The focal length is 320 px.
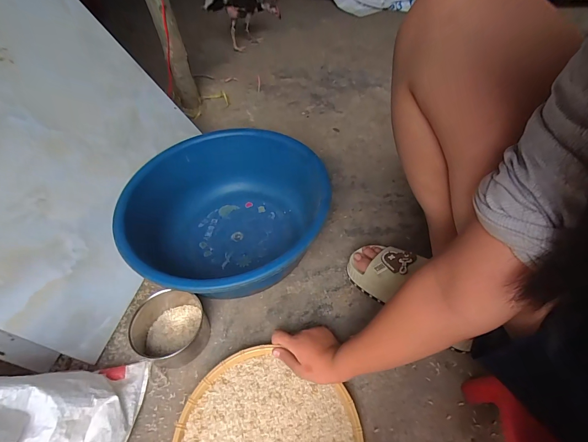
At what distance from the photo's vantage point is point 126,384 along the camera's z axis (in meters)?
0.52

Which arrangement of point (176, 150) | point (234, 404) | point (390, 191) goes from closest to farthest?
point (234, 404)
point (176, 150)
point (390, 191)

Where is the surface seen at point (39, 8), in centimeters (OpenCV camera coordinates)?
(-47.6, -39.7, 59.3)

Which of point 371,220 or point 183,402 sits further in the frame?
point 371,220

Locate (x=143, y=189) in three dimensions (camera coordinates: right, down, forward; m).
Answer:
(-0.300, -0.063, 0.631)

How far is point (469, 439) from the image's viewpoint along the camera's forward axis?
1.499 ft

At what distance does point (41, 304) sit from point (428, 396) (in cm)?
64.1

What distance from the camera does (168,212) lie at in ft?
2.23

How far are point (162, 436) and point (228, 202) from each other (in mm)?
483

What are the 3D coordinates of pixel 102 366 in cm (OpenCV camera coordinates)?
(-33.7, 25.5, 55.7)

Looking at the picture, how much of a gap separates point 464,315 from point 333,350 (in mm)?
238

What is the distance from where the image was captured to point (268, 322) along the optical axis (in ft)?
1.95

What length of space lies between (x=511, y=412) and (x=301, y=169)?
1.750 feet

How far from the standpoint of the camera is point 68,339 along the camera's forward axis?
539 mm

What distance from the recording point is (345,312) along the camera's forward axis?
0.59m

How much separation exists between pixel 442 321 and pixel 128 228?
509 millimetres

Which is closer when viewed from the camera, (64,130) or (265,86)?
(64,130)

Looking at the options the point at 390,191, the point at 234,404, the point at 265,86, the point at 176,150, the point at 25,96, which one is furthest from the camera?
the point at 265,86

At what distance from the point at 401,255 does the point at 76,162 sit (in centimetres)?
62.7

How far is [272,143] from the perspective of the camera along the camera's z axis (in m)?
0.72

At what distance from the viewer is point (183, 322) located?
0.59 meters

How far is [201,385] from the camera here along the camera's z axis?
20.20 inches

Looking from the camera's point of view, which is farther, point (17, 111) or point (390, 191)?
point (390, 191)
